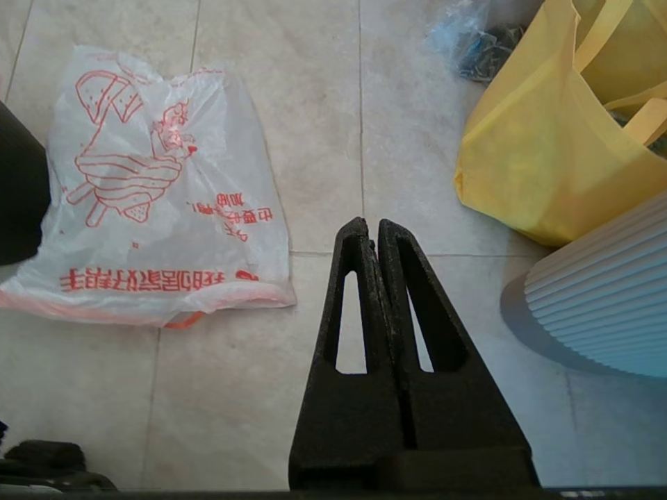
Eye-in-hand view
**Question:** distance camera the spot at (94,226)
**Answer:** 22.5 inches

**Question:** What depth does the camera see the spot at (591,61) at?
**Answer:** 19.9 inches

**Question:** Depth reading at the new bag located at (151,201)?
**Answer:** 24.1 inches

**Question:** distance from camera to the yellow fabric tote located at (554,139)?
**Answer:** 21.2 inches

**Question:** Tell me the distance between the camera and the spot at (650,439).
**Answer:** 25.4 inches

**Question:** From this vantage point, how far off is the pale ribbed cylinder located at (665,278)?
**Answer:** 15.0 inches

**Question:** Measured from the camera, is the spot at (58,285) farther than the spot at (187,157)?
**Answer:** No

**Question:** How far is the spot at (370,30) from me, looking through this camera?
**Answer:** 33.4 inches

